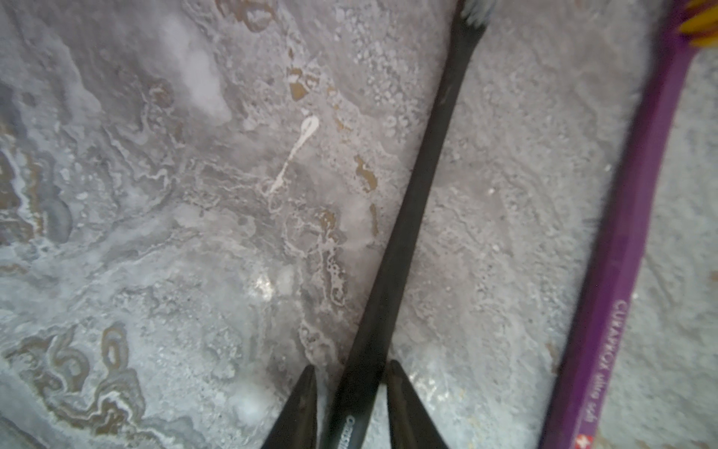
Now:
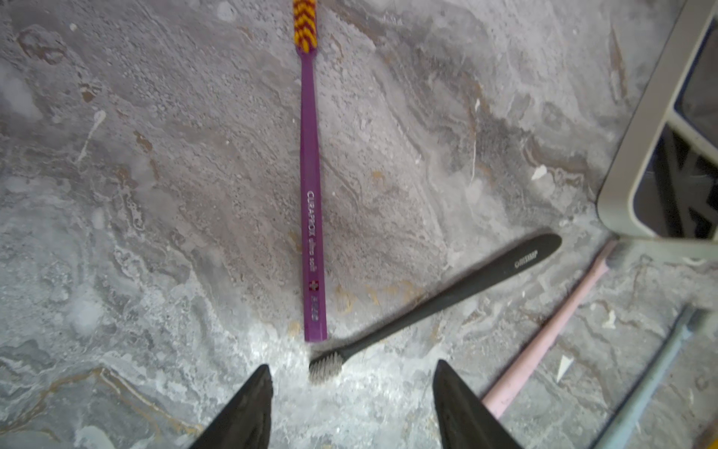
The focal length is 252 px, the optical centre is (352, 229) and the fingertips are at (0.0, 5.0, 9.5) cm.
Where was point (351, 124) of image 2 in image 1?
[706, 184]
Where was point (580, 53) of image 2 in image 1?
out of view
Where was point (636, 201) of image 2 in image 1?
out of view
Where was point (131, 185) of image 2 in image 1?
[337, 238]
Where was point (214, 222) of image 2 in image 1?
[442, 310]
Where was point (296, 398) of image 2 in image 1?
out of view
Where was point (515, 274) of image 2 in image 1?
out of view
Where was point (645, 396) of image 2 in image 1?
out of view
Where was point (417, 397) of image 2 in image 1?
out of view
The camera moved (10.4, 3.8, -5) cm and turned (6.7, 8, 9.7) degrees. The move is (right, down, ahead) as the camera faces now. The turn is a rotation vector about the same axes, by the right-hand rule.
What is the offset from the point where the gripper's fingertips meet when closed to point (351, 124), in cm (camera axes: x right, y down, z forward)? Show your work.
In image 1: (706, 184)
Lens distortion: small
With the camera's turn undone = (706, 184) rotated by (-6.7, -8, -9.7) degrees = (604, 173)
Parallax in x = 604 - 351 = 253 px
Pixels from centre = 604 - 352 = 252 px
Depth = (focal length * move right - pixels from centre * move ahead) / parallax = (252 * 10.4 - 252 * (-5)) / 253 = (2620.8 - (-1260)) / 253 = 3880.8 / 253 = 15.3 cm
Right of the camera ≈ -0.1 cm
Down from the camera ≈ -6.0 cm
Offset = (right, down, depth) - fingertips = (-0.1, -6.0, 15.3) - (0.0, 5.0, 9.5) = (-0.1, -11.0, 5.8) cm
Between the fingers? no
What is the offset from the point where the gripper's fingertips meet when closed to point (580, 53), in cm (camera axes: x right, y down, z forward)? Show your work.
In image 1: out of view, so can't triangulate
Depth by eye ≈ 17.4 cm
Right of the camera ≈ 15.8 cm
Down from the camera ≈ -11.4 cm
Offset = (right, down, depth) - fingertips = (15.8, -11.4, 17.4) - (0.0, 5.0, 9.5) = (15.8, -16.4, 7.9) cm
Between the fingers? no
